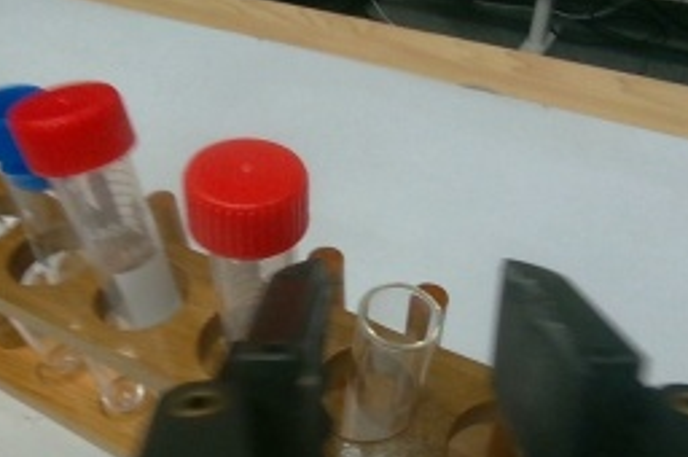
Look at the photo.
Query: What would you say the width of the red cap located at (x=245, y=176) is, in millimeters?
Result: 19 millimeters
